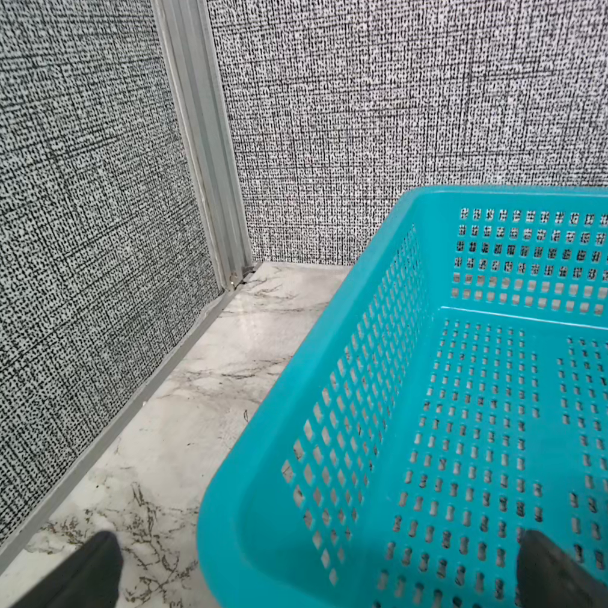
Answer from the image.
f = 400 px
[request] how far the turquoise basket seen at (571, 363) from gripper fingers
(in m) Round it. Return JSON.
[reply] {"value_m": 0.29}
